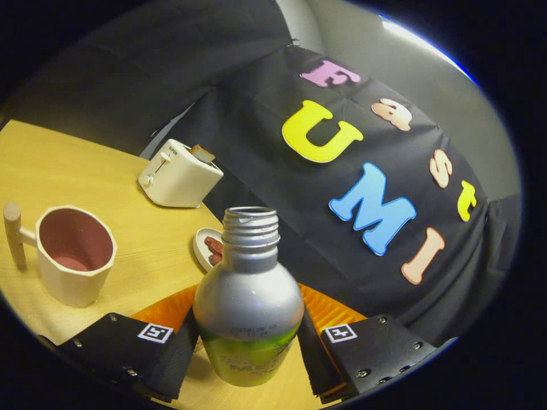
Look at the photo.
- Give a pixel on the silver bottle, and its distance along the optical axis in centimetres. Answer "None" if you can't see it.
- <248, 295>, 7.9 centimetres
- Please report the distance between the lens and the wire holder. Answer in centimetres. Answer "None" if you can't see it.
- None
